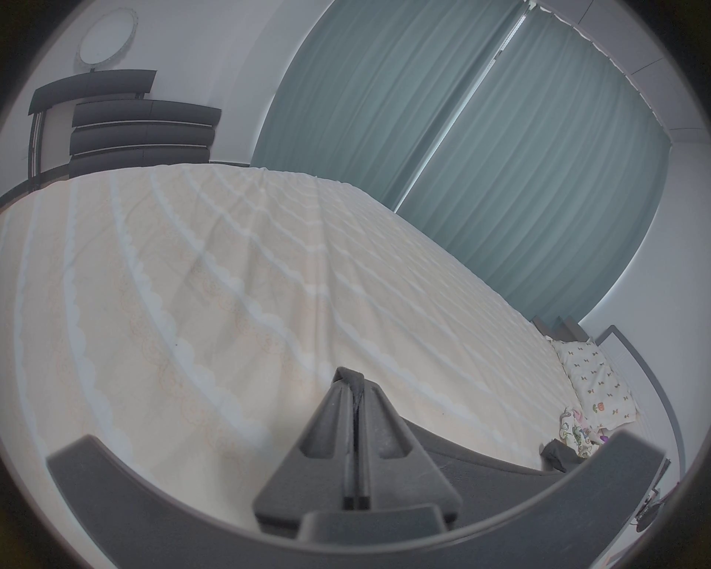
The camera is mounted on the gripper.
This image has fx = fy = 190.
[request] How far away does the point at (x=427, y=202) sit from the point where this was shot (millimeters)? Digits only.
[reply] 1219
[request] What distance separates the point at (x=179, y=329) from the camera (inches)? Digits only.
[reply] 4.7
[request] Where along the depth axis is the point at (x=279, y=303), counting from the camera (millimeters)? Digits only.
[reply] 193
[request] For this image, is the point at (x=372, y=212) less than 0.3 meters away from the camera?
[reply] No
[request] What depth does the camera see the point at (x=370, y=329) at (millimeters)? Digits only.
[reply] 233
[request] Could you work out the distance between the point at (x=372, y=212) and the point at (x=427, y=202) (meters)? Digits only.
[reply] 0.698
